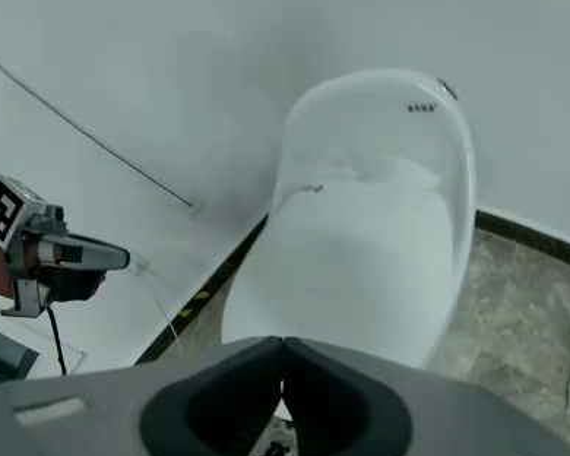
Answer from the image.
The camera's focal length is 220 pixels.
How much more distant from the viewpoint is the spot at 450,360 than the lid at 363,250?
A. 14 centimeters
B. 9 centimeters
A.
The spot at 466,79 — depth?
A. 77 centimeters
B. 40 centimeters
B.
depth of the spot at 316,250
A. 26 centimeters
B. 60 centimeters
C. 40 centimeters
C.
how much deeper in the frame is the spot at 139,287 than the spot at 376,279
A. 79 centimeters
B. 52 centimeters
B.
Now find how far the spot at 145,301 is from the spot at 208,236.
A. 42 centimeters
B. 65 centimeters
A.
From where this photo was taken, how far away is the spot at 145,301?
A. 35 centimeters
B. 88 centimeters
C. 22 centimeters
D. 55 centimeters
B.
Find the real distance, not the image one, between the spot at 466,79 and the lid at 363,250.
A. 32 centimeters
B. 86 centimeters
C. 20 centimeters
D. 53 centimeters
D.
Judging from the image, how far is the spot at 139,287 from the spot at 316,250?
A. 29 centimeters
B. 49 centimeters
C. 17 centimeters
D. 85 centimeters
D.
